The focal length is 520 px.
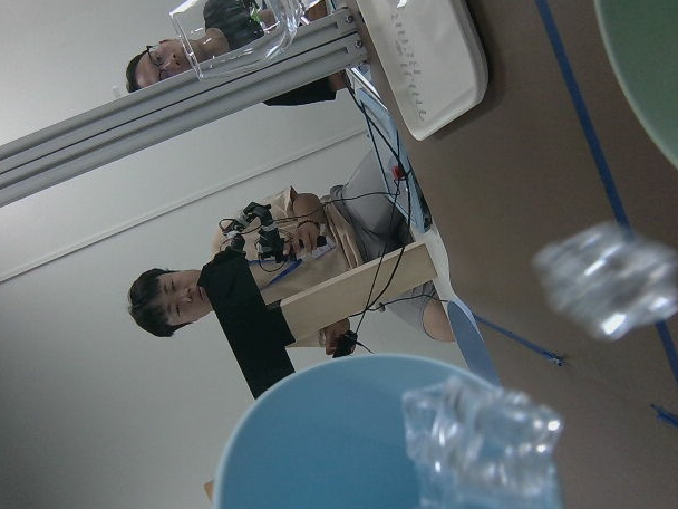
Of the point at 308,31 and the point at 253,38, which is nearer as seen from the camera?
the point at 253,38

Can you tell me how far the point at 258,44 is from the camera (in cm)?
44.5

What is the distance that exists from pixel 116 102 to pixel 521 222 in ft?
1.611

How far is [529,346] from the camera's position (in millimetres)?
533

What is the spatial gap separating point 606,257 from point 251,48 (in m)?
0.325

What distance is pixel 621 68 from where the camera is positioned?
0.513 feet

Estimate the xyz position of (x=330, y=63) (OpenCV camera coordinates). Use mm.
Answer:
(-10, -238, 645)

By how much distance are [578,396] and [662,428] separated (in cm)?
11.9

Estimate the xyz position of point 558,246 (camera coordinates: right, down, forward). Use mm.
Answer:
(161, -6, 379)

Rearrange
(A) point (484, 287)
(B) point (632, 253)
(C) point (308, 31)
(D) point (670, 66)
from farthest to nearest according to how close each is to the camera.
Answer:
(C) point (308, 31) > (A) point (484, 287) > (B) point (632, 253) > (D) point (670, 66)

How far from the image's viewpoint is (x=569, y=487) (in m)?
0.604

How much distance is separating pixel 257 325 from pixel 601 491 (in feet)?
2.952

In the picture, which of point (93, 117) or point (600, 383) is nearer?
point (600, 383)

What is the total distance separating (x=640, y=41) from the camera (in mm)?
155

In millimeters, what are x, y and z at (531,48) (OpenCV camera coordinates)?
(115, -123, 307)

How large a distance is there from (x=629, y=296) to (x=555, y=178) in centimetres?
8.8

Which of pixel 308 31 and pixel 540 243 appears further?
pixel 308 31

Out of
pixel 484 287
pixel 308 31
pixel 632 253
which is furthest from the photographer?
pixel 308 31

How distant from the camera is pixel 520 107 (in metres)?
0.349

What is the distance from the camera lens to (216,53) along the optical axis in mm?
442

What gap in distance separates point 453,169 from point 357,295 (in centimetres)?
79.0

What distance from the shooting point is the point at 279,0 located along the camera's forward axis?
437mm

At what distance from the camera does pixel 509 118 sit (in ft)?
1.218
